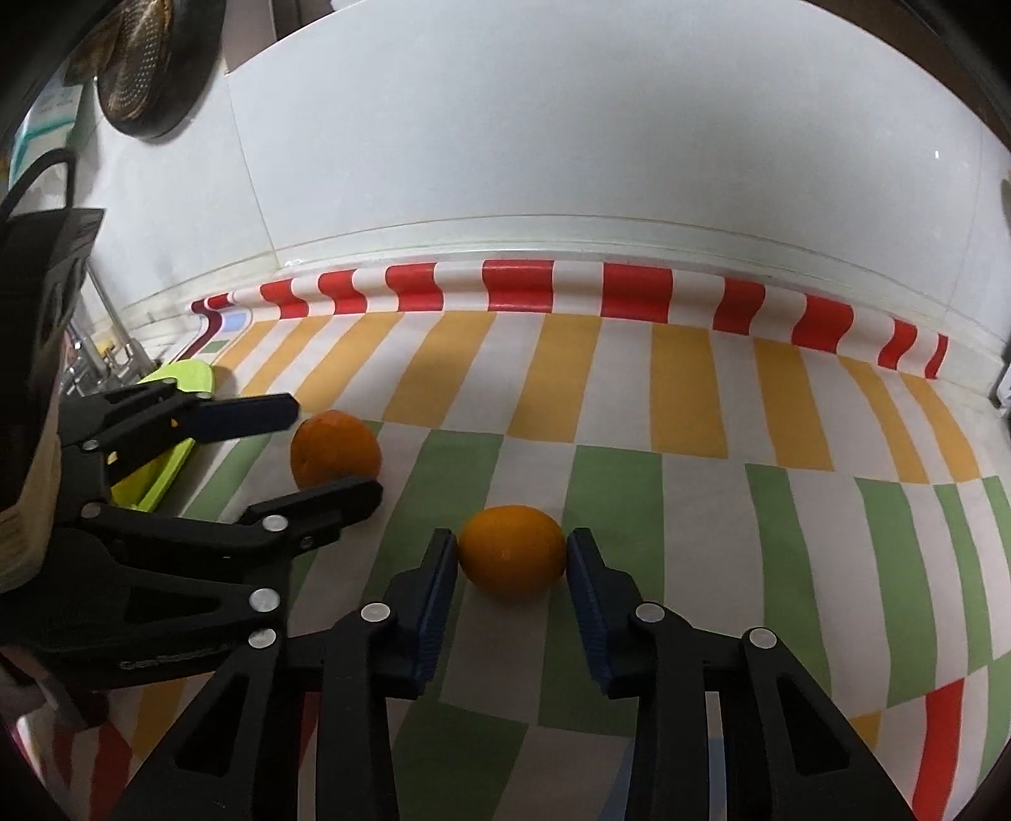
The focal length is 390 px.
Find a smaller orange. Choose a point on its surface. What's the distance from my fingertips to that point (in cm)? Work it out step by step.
Where the fingertips would meet: pixel (514, 541), depth: about 12.9 cm
Smaller orange: pixel (512, 551), depth: about 11.1 cm
Forward = object depth - fingertip depth = 11.1 - 12.9 = -1.8 cm
Right of the fingertips: about -0.1 cm
Down from the fingertips: about -0.2 cm
Distance = sqrt(forward^2 + right^2 + down^2) = sqrt((-1.8)^2 + (-0.1)^2 + (-0.2)^2) = 1.8 cm
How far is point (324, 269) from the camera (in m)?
0.262
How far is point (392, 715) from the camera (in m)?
0.100
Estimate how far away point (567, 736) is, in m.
0.093
